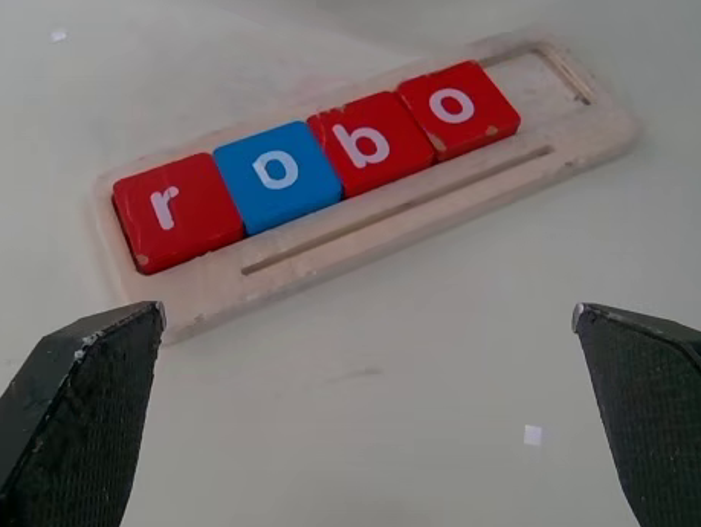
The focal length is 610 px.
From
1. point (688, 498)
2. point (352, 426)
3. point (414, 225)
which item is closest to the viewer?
point (688, 498)

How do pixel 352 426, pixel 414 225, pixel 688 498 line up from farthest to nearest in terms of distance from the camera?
pixel 414 225 > pixel 352 426 > pixel 688 498

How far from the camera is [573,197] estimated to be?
188 mm

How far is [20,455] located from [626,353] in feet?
0.259

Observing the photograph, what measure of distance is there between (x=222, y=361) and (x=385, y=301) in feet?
0.153

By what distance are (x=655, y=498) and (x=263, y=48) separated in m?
0.177

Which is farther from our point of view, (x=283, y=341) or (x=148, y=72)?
(x=148, y=72)

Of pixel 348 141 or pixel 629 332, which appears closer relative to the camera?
pixel 629 332

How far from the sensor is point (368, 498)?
0.136 m

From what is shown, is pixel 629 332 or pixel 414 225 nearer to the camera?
pixel 629 332

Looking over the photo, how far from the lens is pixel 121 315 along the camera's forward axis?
8.6cm

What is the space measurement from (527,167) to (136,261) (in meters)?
0.121

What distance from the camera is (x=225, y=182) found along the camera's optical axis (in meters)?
0.173

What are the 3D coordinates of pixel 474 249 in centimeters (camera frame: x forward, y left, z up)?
(17.7, -3.5, 0.4)

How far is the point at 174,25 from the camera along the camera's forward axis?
20.8 centimetres

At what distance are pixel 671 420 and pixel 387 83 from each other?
5.90 inches

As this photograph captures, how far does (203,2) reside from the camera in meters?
0.215

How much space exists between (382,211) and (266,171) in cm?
3.6

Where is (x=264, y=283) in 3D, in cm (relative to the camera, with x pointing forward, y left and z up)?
(16.2, 2.3, -0.5)

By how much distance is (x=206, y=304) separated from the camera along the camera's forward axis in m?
0.157

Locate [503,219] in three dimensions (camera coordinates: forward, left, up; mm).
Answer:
(183, -45, 13)

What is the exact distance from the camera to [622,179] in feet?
0.631

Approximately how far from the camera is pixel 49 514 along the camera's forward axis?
0.198 feet
